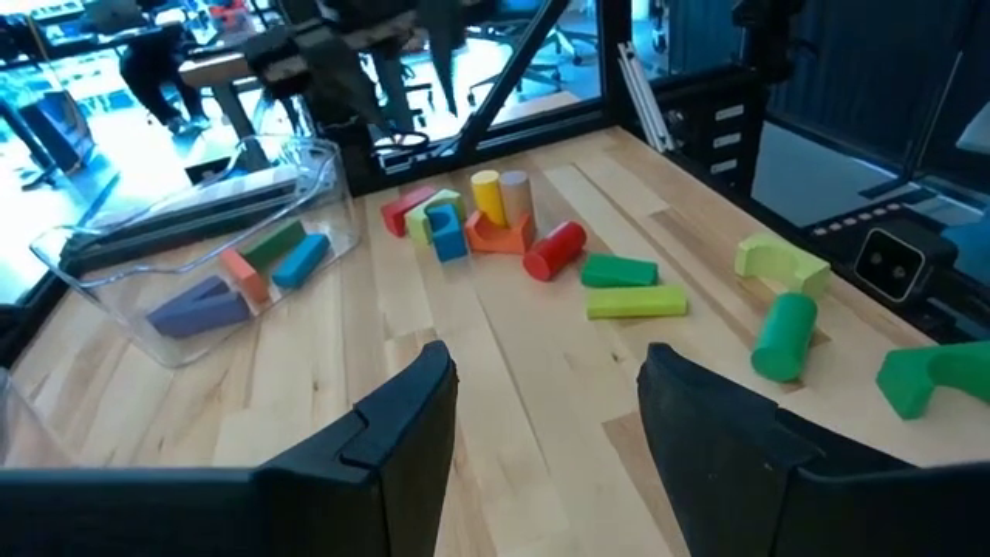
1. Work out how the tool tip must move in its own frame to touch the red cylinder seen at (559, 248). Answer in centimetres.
In the end effector's own frame, reaching the red cylinder seen at (559, 248) takes a move of 4.2 cm to the right, 6.9 cm down and 33.8 cm forward.
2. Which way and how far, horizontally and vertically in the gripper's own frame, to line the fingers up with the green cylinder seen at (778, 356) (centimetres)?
Move the gripper 16.7 cm to the right and 9.7 cm down.
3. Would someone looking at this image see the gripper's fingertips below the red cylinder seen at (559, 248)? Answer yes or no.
Yes.
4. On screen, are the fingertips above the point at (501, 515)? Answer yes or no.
Yes.
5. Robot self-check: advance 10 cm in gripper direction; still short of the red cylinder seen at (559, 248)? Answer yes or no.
yes
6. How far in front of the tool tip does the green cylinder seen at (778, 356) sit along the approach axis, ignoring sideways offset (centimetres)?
18.7 cm more.
